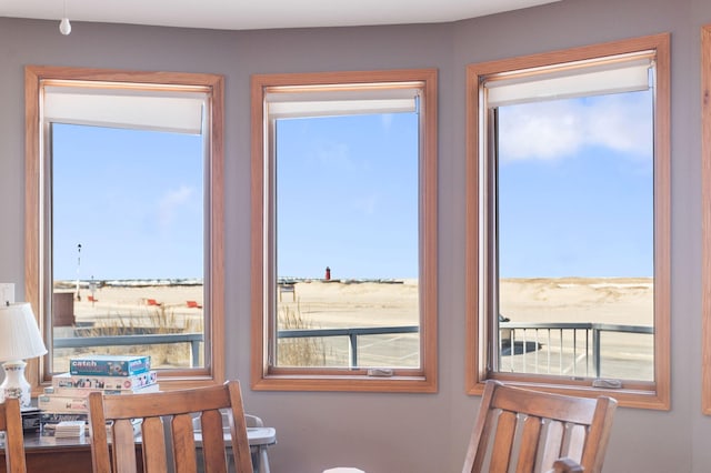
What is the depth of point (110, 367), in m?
3.07
